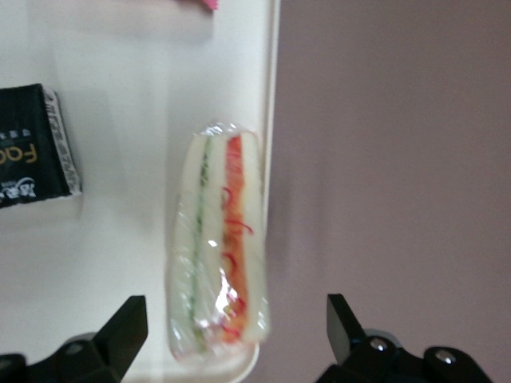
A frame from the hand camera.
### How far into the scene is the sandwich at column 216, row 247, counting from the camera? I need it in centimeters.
17.2 cm

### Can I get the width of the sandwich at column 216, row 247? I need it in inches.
2.1 in

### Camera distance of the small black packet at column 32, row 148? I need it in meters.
0.187 m

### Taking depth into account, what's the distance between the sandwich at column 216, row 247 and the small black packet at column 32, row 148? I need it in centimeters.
13.1 cm

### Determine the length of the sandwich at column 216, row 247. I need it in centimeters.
15.5 cm

